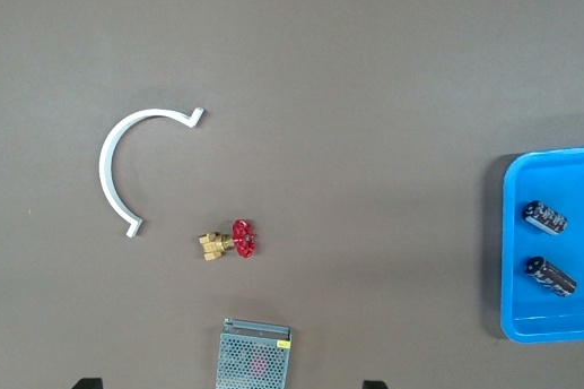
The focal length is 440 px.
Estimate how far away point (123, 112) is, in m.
0.59
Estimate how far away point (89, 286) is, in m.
0.65
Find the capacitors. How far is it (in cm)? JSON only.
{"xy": [547, 217], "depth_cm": 56.8}
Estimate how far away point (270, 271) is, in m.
0.63
